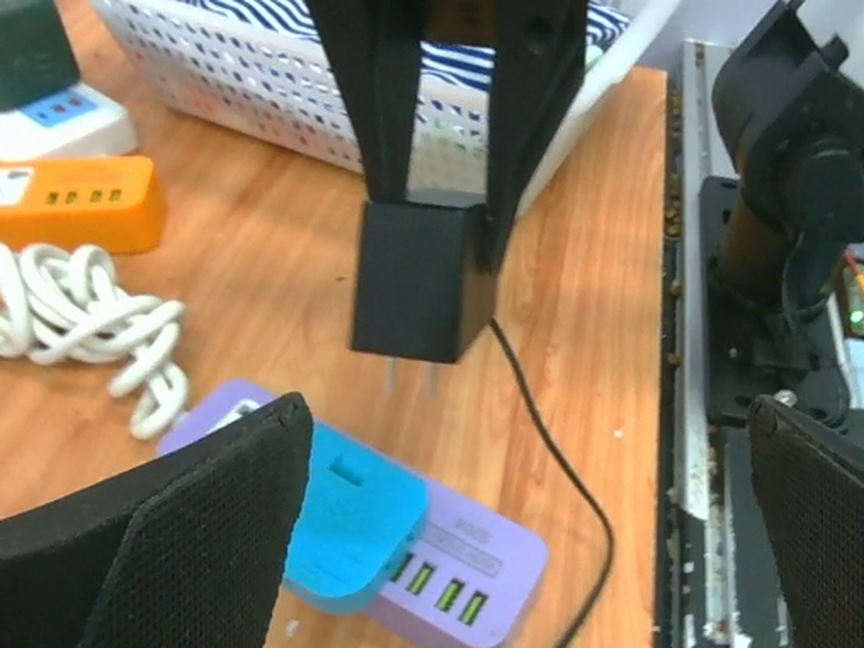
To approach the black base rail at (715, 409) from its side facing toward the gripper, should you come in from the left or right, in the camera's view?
left
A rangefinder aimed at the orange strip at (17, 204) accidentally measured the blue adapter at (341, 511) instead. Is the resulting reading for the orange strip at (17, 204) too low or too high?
too low
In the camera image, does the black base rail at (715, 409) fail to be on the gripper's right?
no
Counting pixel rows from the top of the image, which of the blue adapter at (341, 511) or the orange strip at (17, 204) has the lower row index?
the orange strip
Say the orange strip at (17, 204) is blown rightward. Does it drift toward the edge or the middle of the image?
the middle
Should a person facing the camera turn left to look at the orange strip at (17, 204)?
no
